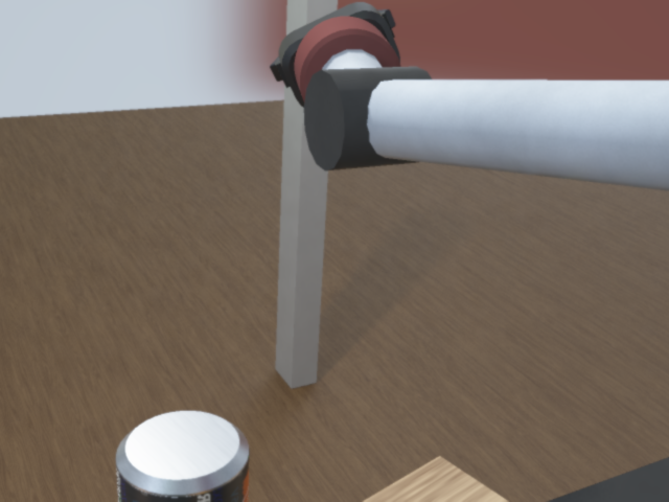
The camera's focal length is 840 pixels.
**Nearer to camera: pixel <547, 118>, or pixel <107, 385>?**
pixel <547, 118>

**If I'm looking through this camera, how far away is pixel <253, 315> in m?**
2.63 m

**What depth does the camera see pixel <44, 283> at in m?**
2.74 m

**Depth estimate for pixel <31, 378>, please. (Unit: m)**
2.24 m

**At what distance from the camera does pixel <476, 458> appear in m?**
2.02 m

